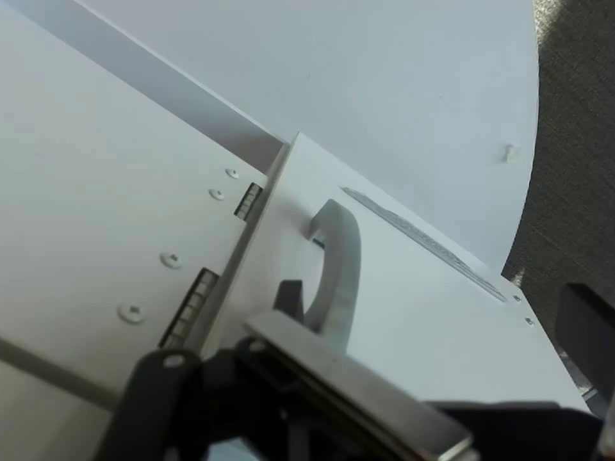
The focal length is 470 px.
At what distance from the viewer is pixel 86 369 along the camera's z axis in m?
0.121

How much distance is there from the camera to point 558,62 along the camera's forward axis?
105.5 cm

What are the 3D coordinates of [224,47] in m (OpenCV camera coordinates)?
(-0.063, -0.141, 0.369)

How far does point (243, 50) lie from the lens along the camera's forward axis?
0.371m

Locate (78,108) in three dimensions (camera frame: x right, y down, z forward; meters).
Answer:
(-0.100, -0.054, 0.216)

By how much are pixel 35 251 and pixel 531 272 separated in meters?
1.361

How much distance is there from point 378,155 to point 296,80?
96 mm

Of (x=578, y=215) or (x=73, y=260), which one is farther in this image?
(x=578, y=215)

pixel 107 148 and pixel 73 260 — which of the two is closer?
pixel 73 260

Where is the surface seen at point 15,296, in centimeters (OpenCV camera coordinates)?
(-7.4, 1.7, 12.6)

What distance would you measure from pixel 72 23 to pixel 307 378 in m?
0.350

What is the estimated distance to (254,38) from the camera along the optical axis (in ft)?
1.211

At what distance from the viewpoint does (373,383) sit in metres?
0.088

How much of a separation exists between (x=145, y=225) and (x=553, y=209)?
1257 mm

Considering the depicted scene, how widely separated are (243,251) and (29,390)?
10.1 centimetres

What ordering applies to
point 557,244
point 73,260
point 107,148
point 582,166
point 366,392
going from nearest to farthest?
point 366,392, point 73,260, point 107,148, point 582,166, point 557,244

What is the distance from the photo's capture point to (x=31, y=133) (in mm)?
183

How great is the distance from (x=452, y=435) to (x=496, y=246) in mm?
433

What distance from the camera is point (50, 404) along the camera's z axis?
11.1 centimetres

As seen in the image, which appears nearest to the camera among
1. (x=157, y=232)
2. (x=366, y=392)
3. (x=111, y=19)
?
(x=366, y=392)

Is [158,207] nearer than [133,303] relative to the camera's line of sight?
No

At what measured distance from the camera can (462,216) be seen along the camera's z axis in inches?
17.75

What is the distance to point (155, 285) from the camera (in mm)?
157
